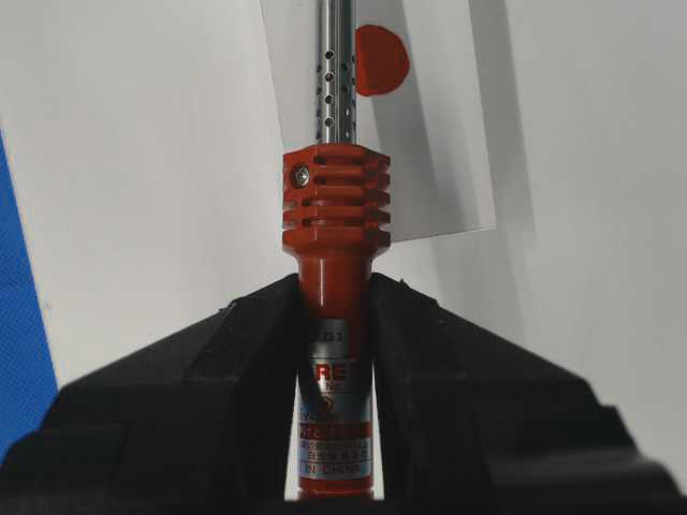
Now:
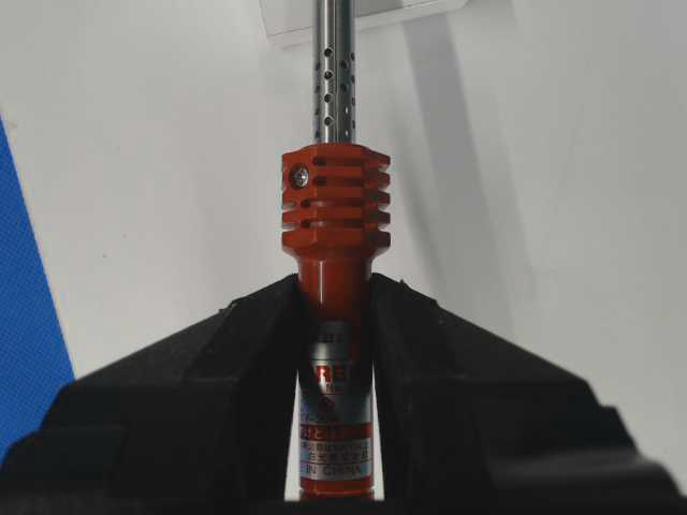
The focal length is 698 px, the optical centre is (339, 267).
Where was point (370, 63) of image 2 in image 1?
[422, 264]
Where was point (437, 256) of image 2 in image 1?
hidden
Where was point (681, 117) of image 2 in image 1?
out of view
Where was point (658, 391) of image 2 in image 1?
out of view
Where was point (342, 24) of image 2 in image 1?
moved
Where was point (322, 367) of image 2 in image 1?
moved
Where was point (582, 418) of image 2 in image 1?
on the gripper
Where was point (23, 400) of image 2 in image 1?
out of view
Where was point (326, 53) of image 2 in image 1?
moved
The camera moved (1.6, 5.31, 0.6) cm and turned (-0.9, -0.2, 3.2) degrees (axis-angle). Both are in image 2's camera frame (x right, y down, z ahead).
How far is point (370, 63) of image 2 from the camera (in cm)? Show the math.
Same point in image 1: (422, 264)
Lens distortion: small
Without the rotation = (422, 264) rotated by (0.9, 0.2, -3.2) degrees = (424, 248)
Parallax in y = 248 - 63 = 185 px
Pixels from centre = 248 - 267 = -19 px
Depth = (focal length * move down - pixels from centre * move ahead) / parallax = (698 * 5.31 - (-19) * 0.6) / 185 = (3706.38 - (-11.4)) / 185 = 3717.78 / 185 = 20.1 cm
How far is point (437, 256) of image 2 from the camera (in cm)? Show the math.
Same point in image 1: hidden, so can't triangulate
Estimated depth ~ 20.7 cm
